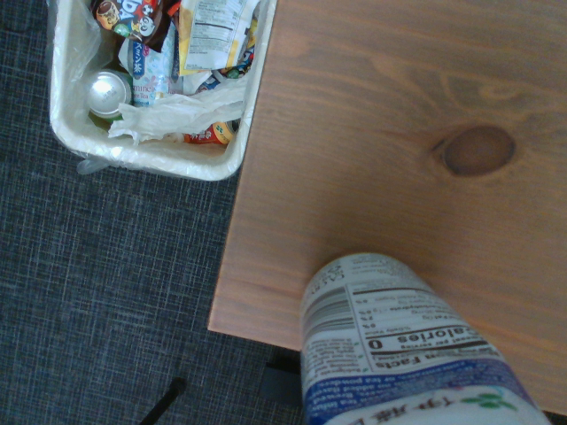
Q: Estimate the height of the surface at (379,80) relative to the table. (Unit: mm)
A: 0 millimetres.
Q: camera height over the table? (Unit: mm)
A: 228 millimetres.
